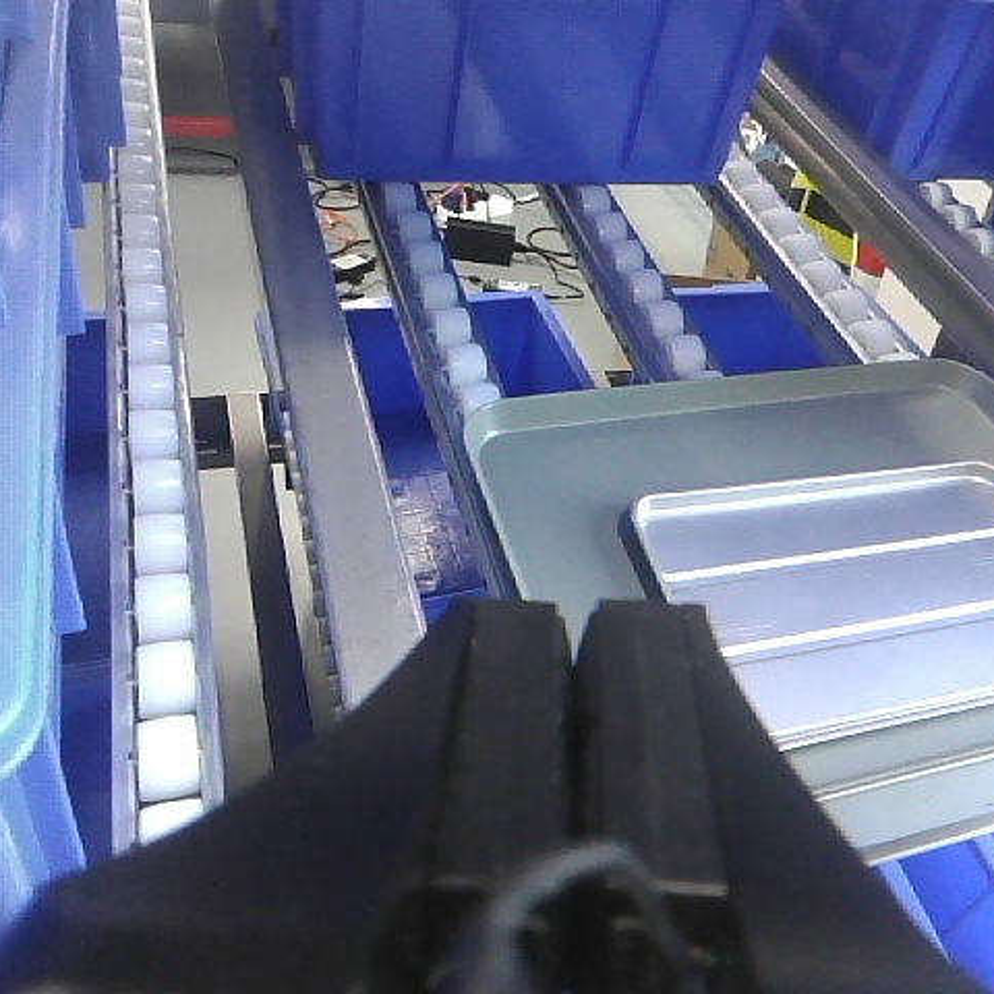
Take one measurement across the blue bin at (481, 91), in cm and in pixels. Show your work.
Physical size ≈ 29.9 cm
Edge pixels: (297, 91), (748, 91)
Size in pixels = 748 − 297 = 451 px
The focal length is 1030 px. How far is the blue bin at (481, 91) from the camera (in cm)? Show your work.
Depth = focal length × physical size / size in pixels = 1030 × 29.9 / 451 = 68.3 cm
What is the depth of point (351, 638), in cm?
39.8
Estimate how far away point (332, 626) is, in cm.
40.3
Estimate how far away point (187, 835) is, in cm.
6.8
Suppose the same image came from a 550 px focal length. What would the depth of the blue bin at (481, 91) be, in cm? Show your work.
Depth = focal length × physical size / size in pixels = 550 × 29.9 / 451 = 36.5 cm
